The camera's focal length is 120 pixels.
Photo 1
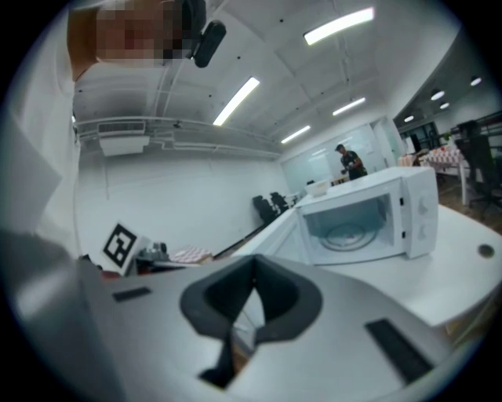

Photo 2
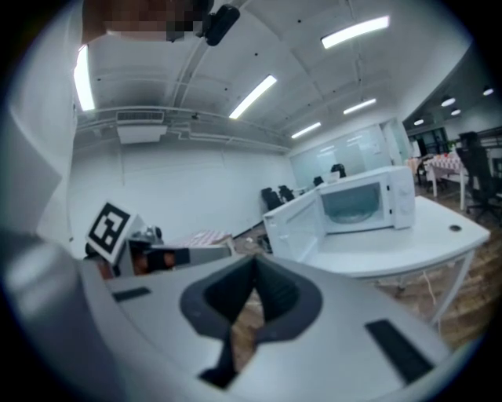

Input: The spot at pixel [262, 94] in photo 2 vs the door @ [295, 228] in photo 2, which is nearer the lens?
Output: Pretty sure it's the door @ [295, 228] in photo 2.
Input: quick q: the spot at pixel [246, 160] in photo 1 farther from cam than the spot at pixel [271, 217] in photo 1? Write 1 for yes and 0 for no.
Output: 1
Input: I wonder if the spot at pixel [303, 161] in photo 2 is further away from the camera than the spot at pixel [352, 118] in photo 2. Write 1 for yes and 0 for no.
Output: 1
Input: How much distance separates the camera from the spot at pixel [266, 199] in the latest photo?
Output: It's 3.61 meters away.
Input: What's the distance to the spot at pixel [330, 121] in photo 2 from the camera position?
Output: About 4.05 meters from the camera.
